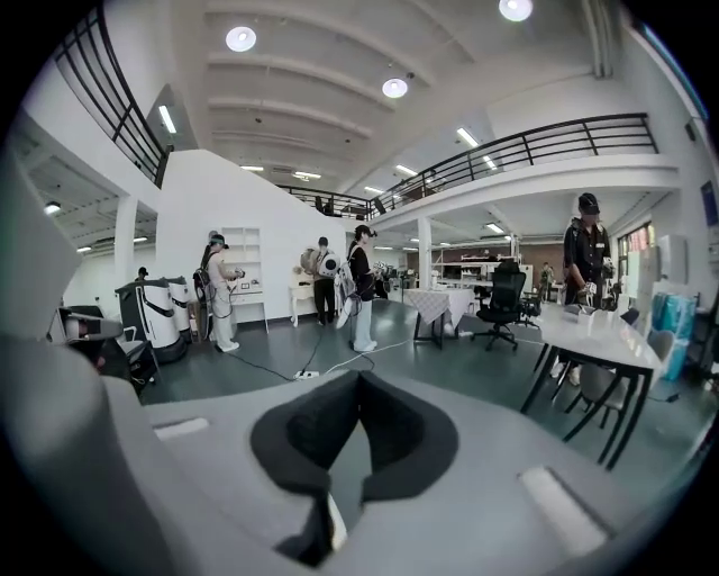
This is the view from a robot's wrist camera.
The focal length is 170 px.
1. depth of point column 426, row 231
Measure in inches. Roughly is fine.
166 inches
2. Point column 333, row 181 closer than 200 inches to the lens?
no
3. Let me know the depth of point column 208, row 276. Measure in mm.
1766 millimetres
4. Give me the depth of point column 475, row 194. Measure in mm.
2900 millimetres
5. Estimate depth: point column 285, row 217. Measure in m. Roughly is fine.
3.24 metres
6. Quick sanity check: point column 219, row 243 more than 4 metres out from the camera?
no
